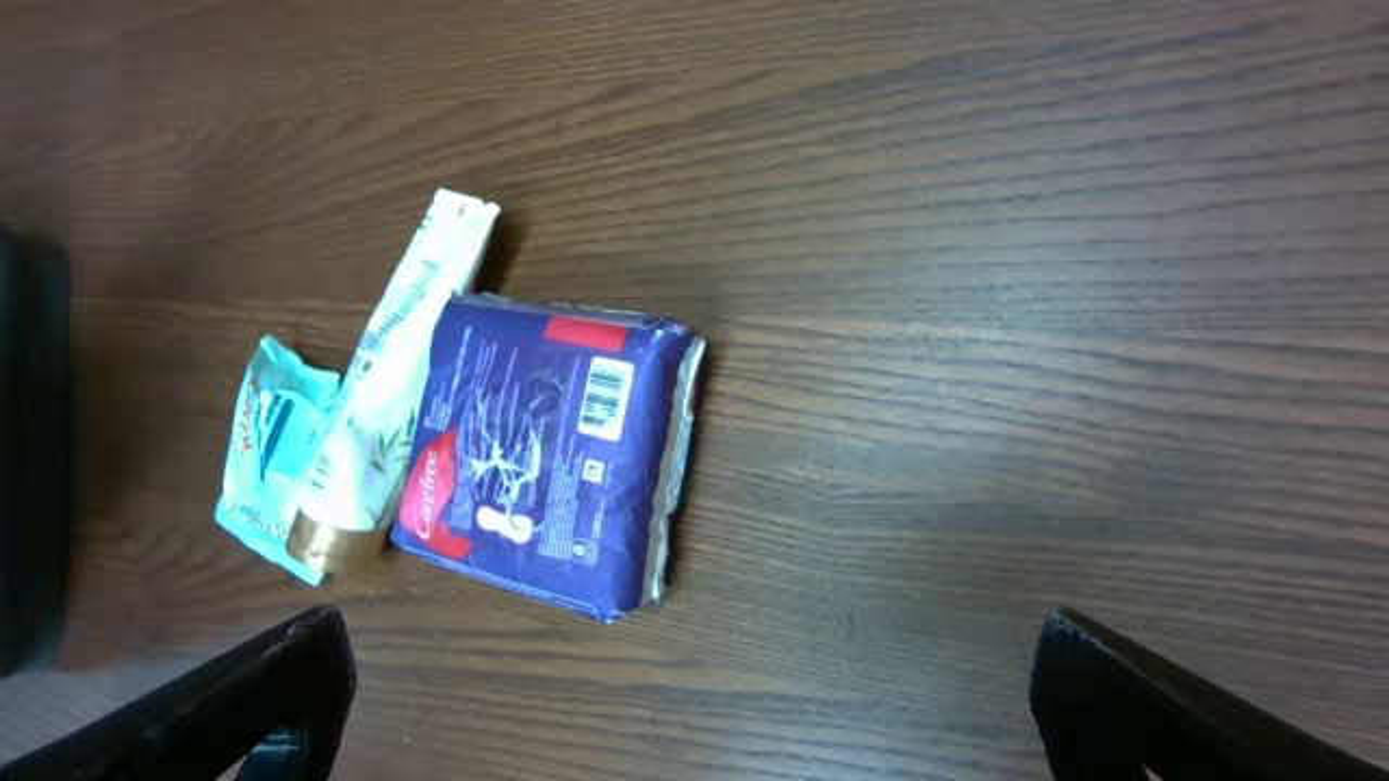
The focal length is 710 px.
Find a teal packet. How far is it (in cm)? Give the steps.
Location: (287, 389)
Opposite edges: (267, 558), (286, 349)
Size in the image = sqrt((286 - 267)^2 + (558 - 349)^2) = 210 px
Actual size ≈ 12.4 cm
Depth = focal length * actual size / size in the image = 710 * 12.4 / 210 = 41.9 cm
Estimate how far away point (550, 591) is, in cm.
29.9
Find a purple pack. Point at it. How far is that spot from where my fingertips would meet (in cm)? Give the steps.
Where the fingertips would meet: pixel (686, 646), depth ≈ 9.5 cm
Purple pack: pixel (556, 404), depth ≈ 29.9 cm
Ahead = object depth - fingertip depth = 29.9 - 9.5 = 20.4 cm
Right of the fingertips ≈ -5.5 cm
Down from the fingertips ≈ -2.8 cm
Distance = sqrt(ahead^2 + right^2 + down^2) = sqrt(20.4^2 + (-5.5)^2 + (-2.8)^2) = 21.3 cm
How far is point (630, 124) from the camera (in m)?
0.363
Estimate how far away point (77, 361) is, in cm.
53.1
